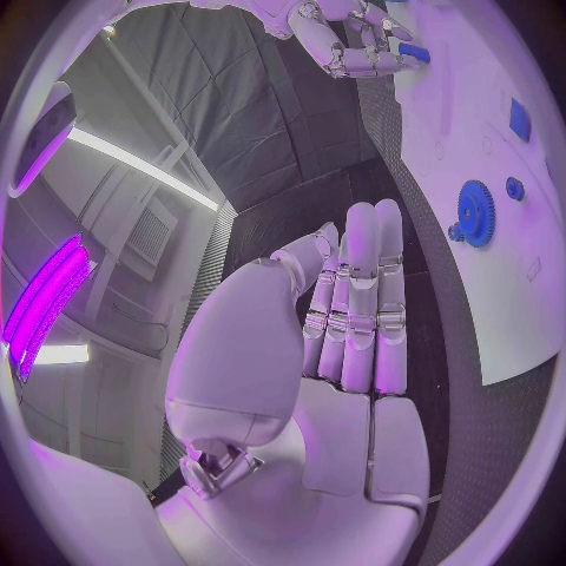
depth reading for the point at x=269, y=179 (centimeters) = 118.6
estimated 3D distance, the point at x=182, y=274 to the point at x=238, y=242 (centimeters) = 80.0
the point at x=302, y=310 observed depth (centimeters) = 77.9
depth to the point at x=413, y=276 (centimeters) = 62.0
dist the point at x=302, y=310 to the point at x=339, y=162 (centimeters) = 89.0
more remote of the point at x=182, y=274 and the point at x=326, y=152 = point at x=182, y=274
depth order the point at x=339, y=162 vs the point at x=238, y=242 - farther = point at x=238, y=242
